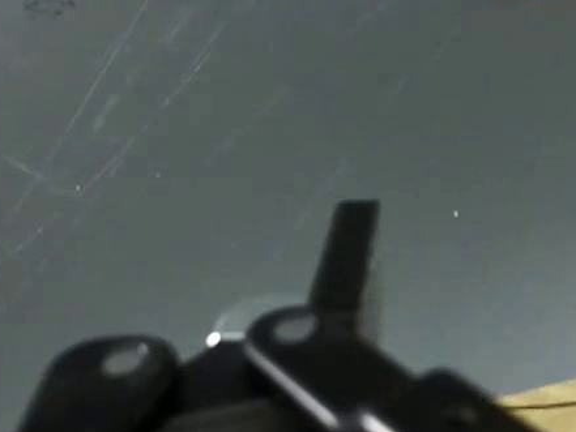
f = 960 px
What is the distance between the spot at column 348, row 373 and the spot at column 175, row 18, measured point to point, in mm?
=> 302 millimeters
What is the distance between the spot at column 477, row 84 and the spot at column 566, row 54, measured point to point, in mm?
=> 40 millimeters
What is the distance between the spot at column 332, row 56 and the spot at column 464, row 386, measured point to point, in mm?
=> 309 millimeters
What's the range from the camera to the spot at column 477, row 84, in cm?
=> 39.8 centimeters
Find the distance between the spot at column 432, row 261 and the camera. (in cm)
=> 46.0 centimeters
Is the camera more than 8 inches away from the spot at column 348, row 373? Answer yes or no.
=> No
